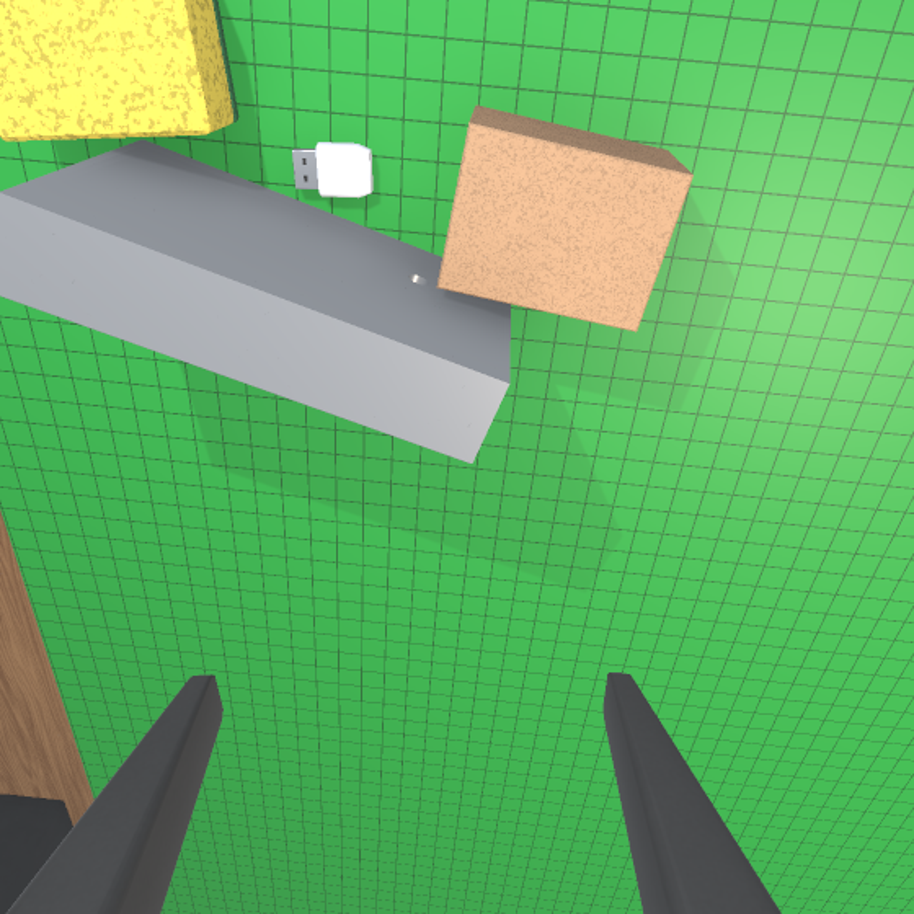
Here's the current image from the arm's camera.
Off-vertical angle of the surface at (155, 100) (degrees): 90
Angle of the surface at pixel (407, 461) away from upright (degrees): 90
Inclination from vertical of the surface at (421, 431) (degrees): 90
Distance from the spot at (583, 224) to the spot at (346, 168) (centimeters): 11.6
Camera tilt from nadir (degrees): 32
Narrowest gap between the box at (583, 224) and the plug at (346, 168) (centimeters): 4.0
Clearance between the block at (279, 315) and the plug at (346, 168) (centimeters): 0.7
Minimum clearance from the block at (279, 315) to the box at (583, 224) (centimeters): 0.5
